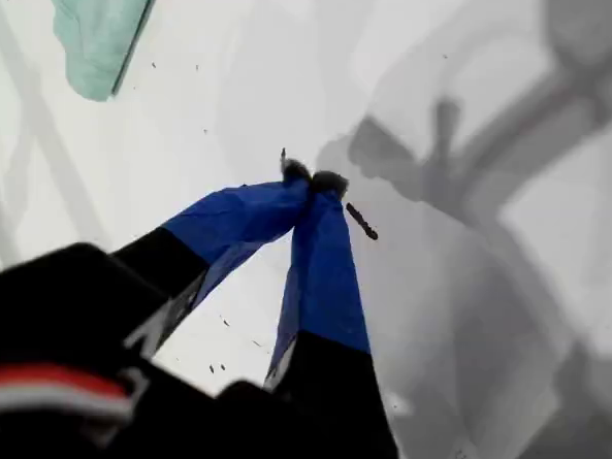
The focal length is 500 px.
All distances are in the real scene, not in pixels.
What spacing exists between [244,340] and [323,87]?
0.129 m

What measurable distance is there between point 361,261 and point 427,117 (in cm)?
6.0

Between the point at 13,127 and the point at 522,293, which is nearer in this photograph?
the point at 522,293

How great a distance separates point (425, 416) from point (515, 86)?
11.9 cm

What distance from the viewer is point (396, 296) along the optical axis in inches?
7.44

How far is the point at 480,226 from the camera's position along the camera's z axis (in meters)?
0.165

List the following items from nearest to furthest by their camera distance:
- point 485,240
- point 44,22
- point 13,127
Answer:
point 485,240 < point 44,22 < point 13,127

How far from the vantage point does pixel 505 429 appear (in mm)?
169

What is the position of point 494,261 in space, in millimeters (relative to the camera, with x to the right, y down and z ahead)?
(61, 10, 164)

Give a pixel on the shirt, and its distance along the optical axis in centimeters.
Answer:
(96,33), 27.4 centimeters

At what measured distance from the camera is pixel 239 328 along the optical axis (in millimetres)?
252

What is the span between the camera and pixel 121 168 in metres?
0.300

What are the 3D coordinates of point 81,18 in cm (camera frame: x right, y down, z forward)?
(-12.3, -11.5, 27.9)

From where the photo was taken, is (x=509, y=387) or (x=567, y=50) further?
(x=509, y=387)

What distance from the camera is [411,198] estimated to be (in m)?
0.179

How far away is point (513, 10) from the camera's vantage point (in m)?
0.149

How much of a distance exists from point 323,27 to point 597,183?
11.0 centimetres

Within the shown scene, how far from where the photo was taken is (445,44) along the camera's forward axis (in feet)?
0.536
